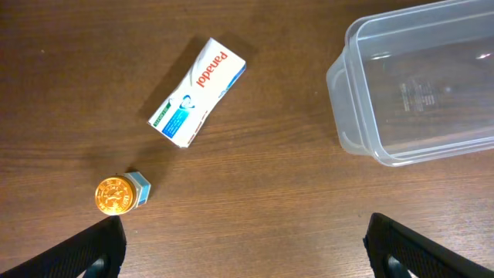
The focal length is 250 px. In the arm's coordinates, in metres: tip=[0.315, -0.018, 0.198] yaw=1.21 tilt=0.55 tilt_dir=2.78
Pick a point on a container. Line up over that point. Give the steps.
Container: pixel (411, 74)
Where the gripper would land: (246, 183)
Gap right in the image ≈ 0.207 m
Gap up in the image ≈ 0.138 m
Image right, in the arm's axes = (cos(yaw), sin(yaw)) = (cos(1.21), sin(1.21)) = (0.353, 0.936)
Image up, in the arm's axes = (-sin(yaw), cos(yaw)) = (-0.936, 0.353)
Move = gap right × image right + gap up × image up = 0.207 × (0.353, 0.936) + 0.138 × (-0.936, 0.353) = (-0.056, 0.242) m
Goal = tip + move = (0.315, -0.018) + (-0.056, 0.242) = (0.259, 0.224) m
Length of the move = √((-0.056)² + 0.242²) = 0.248 m
Lined up already (within 0.02 m)? 0.248 ≥ 0.02, so no
